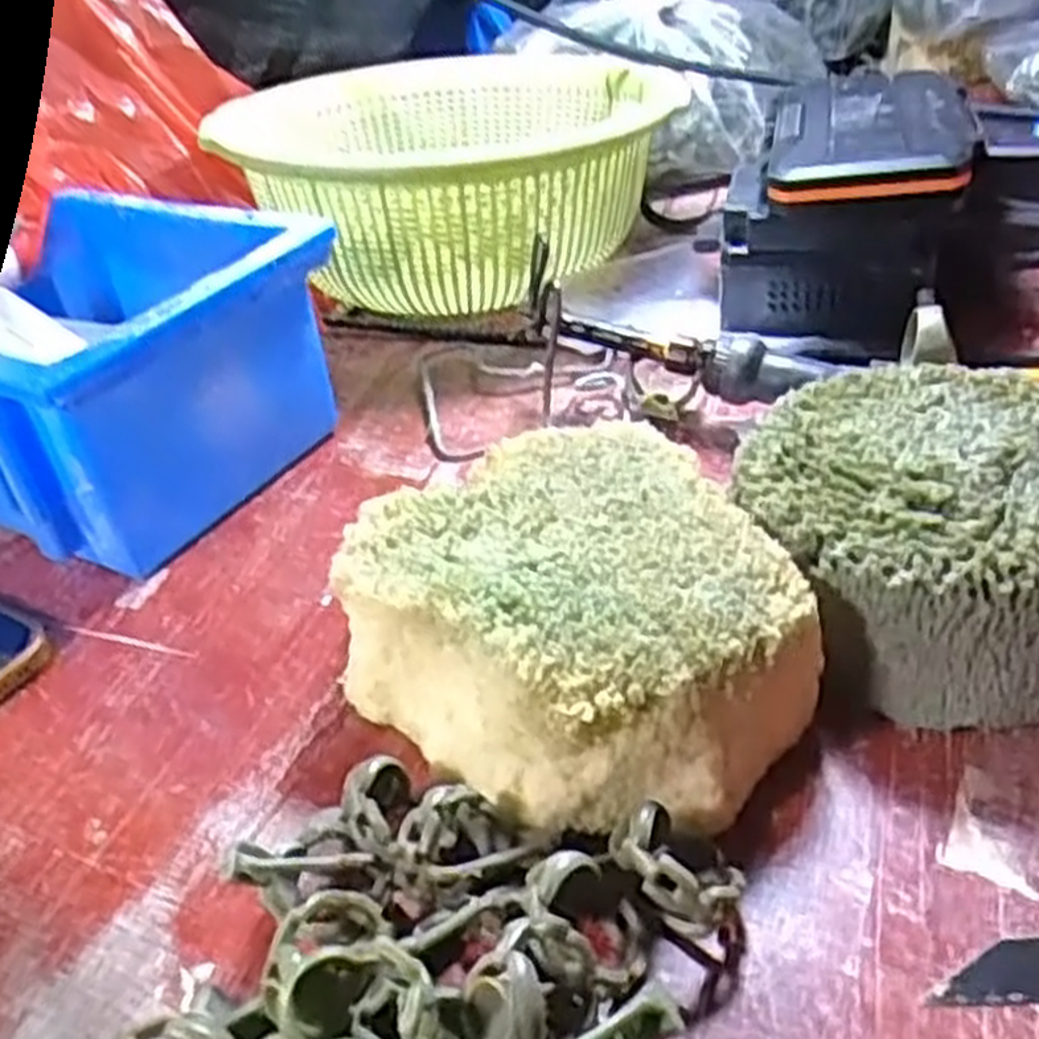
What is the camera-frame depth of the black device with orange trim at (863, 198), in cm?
41.3
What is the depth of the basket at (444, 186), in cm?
47.2
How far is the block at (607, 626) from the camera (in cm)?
26.4
